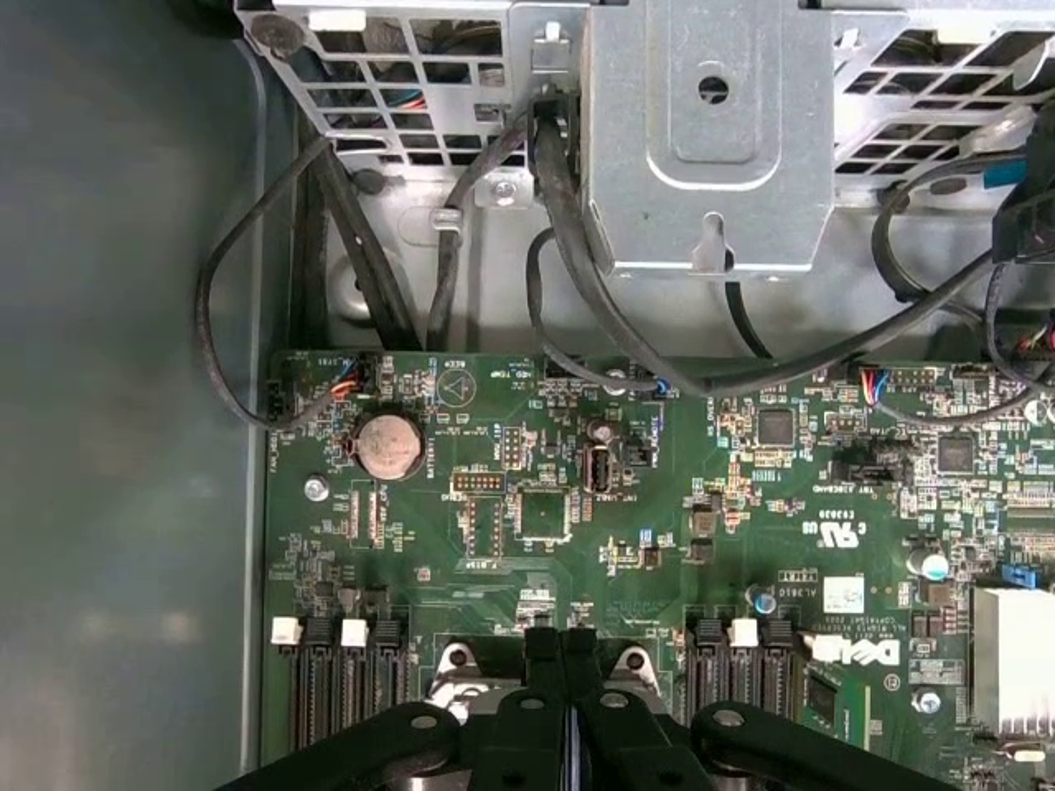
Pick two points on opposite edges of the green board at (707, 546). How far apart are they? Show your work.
Actual span ~ 22.7 cm
Edge pixels: (268, 476), (969, 589)
Span in the image = sqrt((969 - 268)**2 + (589 - 476)**2) = 710 px
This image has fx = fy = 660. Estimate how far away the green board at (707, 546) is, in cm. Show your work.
Depth = focal length * actual span / span in the image = 660 * 22.7 / 710 = 21.1 cm
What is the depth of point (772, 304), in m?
0.22
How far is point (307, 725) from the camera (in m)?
0.20
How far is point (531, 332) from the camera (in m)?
0.22
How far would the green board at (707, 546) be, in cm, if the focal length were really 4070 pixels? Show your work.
Depth = focal length * actual span / span in the image = 4070 * 22.7 / 710 = 130.1 cm
